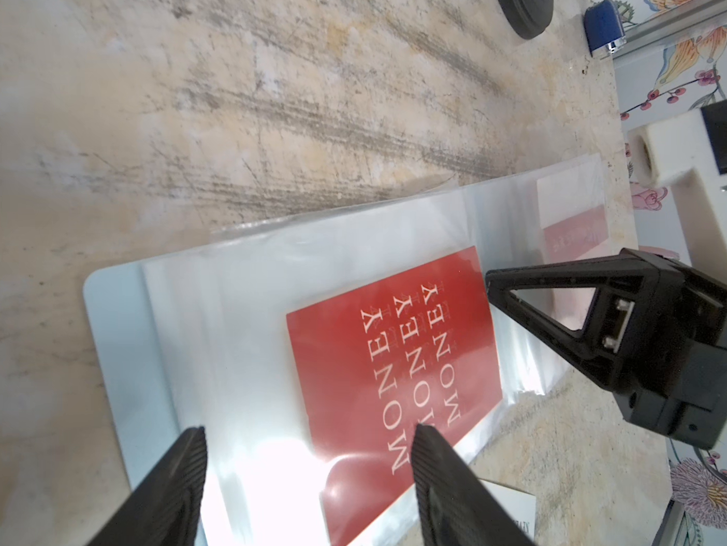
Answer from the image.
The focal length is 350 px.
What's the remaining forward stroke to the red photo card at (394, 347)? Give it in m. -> 0.059
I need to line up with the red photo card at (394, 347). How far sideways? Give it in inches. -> right: 1.5
